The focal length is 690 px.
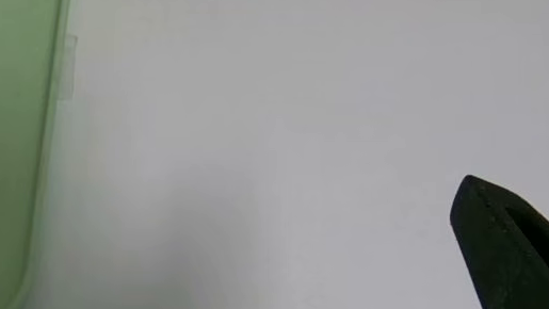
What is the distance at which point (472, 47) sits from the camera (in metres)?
0.327

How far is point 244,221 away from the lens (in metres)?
0.283

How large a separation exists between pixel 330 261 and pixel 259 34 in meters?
0.104

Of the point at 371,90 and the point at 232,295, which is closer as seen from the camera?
the point at 232,295

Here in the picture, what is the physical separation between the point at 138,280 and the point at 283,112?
0.094m

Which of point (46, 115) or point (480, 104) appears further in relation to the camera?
point (480, 104)

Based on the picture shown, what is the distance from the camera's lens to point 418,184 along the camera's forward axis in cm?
30.0

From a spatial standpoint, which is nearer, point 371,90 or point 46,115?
point 46,115

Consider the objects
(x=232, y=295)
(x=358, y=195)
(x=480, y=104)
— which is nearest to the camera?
(x=232, y=295)

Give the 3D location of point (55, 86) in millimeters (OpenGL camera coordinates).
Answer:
(-93, 30, -289)

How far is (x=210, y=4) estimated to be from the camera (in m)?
0.317

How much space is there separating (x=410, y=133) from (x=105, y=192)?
5.09 inches

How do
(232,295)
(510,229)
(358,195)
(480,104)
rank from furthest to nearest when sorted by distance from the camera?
(480,104) > (358,195) > (232,295) > (510,229)

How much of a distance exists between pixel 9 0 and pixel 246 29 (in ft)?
0.350

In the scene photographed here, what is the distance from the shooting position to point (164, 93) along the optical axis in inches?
11.73

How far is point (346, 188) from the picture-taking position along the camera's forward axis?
29.4 centimetres

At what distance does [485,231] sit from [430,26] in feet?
0.749

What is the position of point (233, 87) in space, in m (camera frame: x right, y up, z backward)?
(-0.018, 0.028, -0.304)

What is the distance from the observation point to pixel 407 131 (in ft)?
1.009

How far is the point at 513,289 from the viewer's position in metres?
0.104

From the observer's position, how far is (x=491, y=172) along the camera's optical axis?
307 millimetres

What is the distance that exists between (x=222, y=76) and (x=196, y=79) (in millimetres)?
11

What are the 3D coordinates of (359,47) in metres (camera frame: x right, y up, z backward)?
(0.034, 0.045, -0.319)
